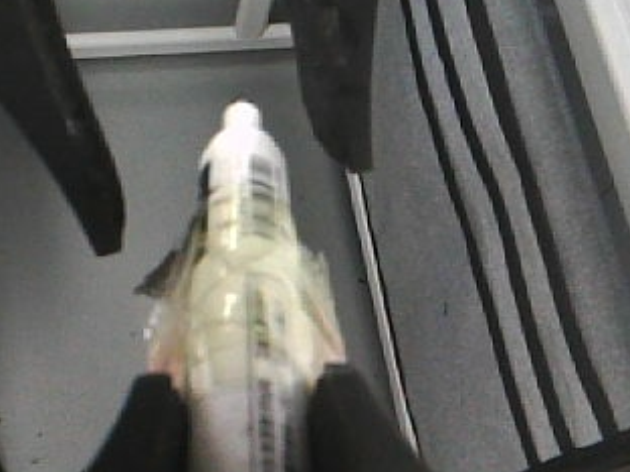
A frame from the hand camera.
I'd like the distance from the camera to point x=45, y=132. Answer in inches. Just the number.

5.5

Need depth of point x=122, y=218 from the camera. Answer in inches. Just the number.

6.0

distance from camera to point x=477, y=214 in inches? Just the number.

21.6

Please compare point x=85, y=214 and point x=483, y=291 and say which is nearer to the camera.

point x=85, y=214

